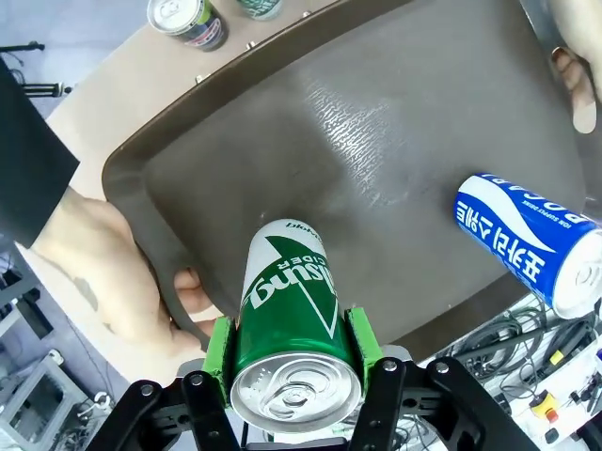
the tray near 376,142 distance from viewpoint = 0.240 metres
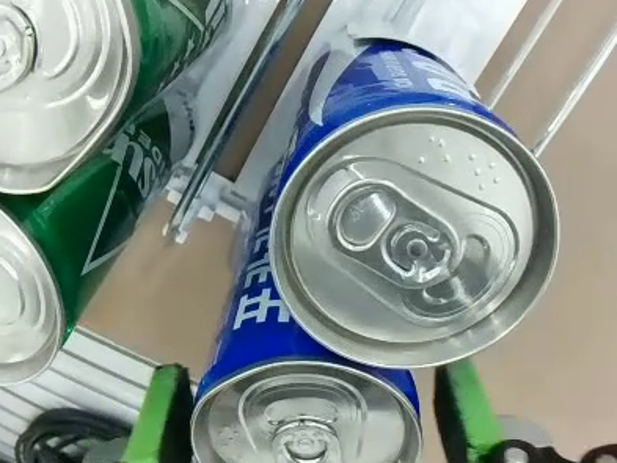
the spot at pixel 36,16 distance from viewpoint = 0.080 metres
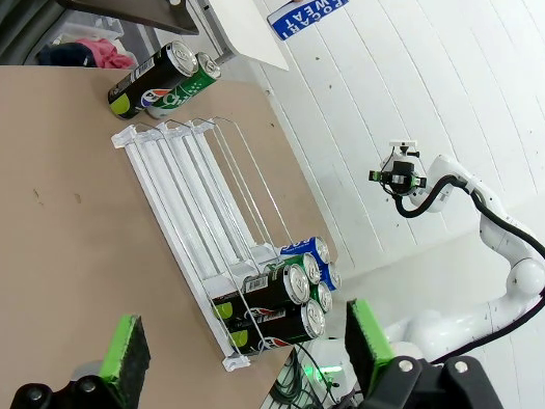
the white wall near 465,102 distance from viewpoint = 1.782 metres
